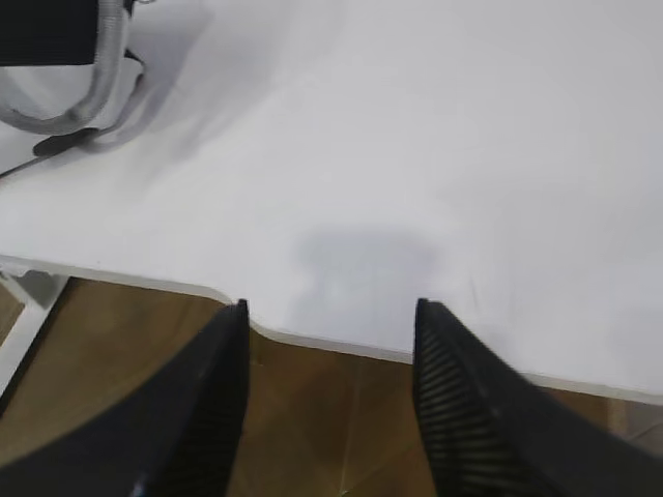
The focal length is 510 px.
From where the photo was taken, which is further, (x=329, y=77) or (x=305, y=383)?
(x=305, y=383)

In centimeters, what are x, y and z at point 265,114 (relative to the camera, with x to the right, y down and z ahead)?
(-6.2, -10.5, 46.3)

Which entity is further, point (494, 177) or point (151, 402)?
point (494, 177)

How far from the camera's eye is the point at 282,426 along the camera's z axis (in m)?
1.133

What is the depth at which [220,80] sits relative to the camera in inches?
19.38

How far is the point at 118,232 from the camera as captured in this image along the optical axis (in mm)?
390

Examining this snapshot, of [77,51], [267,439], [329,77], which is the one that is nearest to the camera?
[77,51]

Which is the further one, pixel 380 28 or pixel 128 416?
pixel 380 28

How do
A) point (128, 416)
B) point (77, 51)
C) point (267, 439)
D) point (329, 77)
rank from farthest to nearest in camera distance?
1. point (267, 439)
2. point (329, 77)
3. point (77, 51)
4. point (128, 416)

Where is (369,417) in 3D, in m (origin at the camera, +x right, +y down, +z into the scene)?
(0.079, 0.420, 1.137)

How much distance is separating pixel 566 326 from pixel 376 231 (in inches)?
5.64

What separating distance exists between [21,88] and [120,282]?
16.0 cm

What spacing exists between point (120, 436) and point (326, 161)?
1.211 ft

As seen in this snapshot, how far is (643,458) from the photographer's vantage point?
0.064 metres

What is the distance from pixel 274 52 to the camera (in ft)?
1.694

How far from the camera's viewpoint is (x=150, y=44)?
0.526 meters

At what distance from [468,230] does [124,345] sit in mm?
1108

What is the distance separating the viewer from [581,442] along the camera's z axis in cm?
6.7

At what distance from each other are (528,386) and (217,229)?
0.330m

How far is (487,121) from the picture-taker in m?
0.451

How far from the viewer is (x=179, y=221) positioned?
39.5 cm

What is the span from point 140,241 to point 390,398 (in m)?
0.905

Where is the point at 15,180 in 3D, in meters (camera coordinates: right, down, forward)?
(-0.262, -0.040, 0.421)
